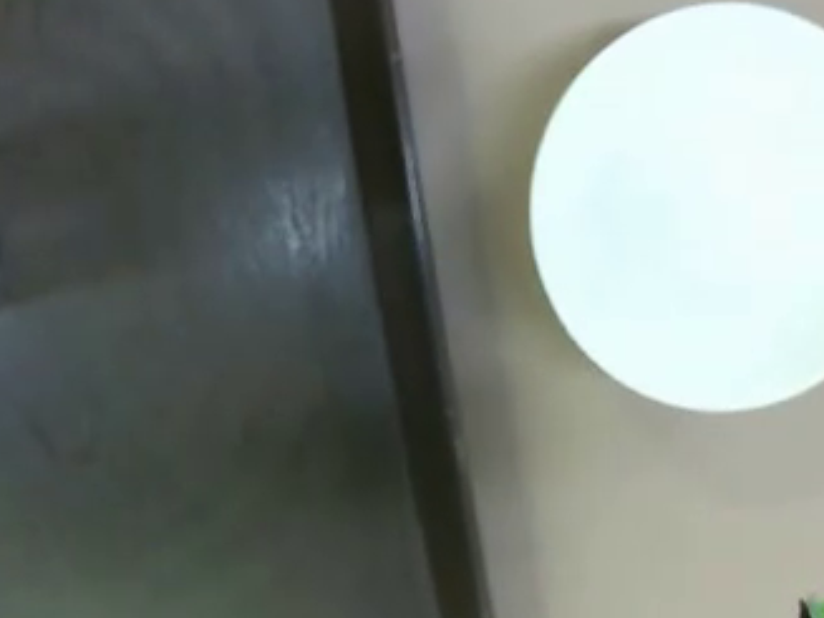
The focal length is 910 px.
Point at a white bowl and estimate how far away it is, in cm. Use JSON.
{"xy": [724, 180], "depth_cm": 23.9}
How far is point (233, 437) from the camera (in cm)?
26.8
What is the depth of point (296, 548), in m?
0.279
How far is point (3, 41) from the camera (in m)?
0.237
